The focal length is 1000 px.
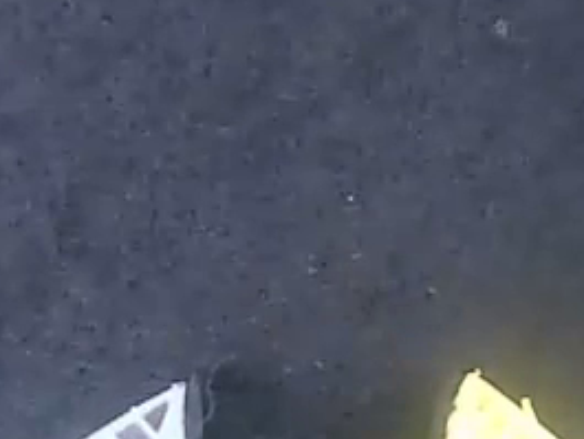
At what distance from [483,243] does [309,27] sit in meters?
0.034

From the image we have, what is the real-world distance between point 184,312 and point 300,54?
3.4 centimetres

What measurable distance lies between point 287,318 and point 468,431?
26mm

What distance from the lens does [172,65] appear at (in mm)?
120

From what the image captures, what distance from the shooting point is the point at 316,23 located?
121mm

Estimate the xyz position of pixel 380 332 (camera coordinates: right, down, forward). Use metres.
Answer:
(0.011, 0.014, 0.124)

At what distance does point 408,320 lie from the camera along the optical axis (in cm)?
12.4

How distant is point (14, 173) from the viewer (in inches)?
4.70

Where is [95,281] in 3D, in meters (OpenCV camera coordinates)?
(-0.024, 0.007, 0.121)

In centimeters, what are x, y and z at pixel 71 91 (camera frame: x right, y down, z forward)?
(-2.6, -1.5, 12.0)

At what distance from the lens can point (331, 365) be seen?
0.405 feet

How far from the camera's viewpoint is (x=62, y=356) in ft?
0.396

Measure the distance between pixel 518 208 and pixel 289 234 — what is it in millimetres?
29

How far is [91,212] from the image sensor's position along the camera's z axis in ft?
0.395

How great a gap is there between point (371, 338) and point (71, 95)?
46 millimetres

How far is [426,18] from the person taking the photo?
0.122 m

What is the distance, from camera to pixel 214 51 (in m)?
0.121

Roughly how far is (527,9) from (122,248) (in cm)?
5.7
